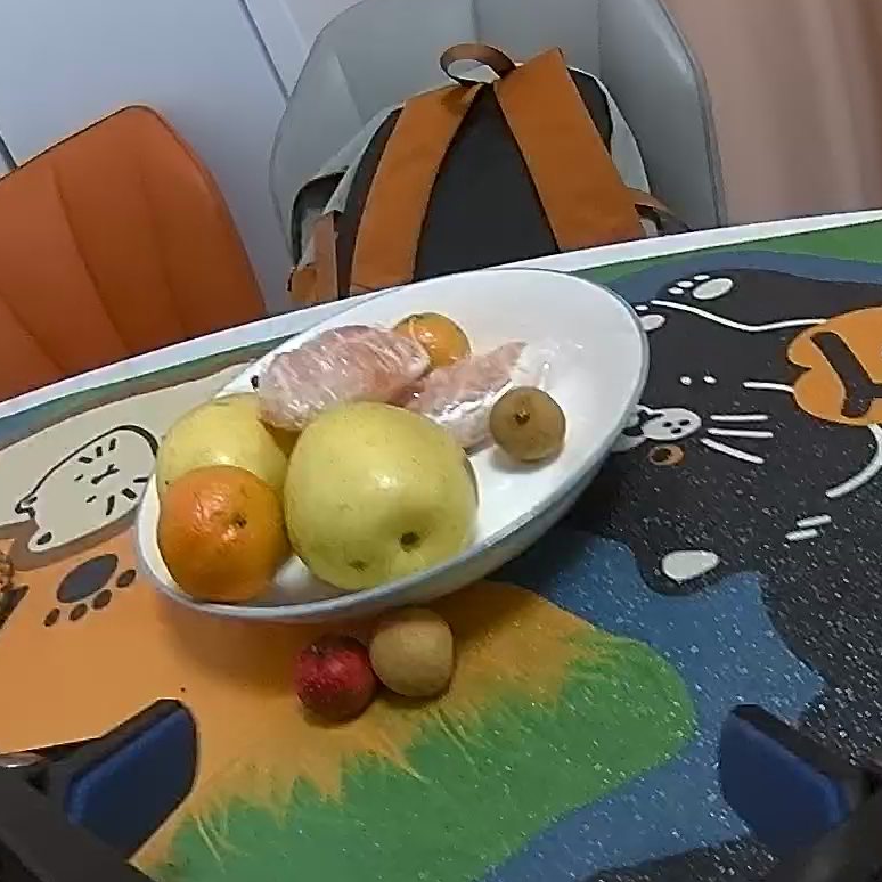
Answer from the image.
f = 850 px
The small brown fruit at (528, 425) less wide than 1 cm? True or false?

false

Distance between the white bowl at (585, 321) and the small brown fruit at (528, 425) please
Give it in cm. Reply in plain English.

The 3D distance between the white bowl at (585, 321) and the small brown fruit at (528, 425) comes to 5.8 cm.

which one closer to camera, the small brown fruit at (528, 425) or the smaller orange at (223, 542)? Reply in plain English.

Comparing how far the small brown fruit at (528, 425) and the smaller orange at (223, 542) are from the camera, the nearer is the smaller orange.

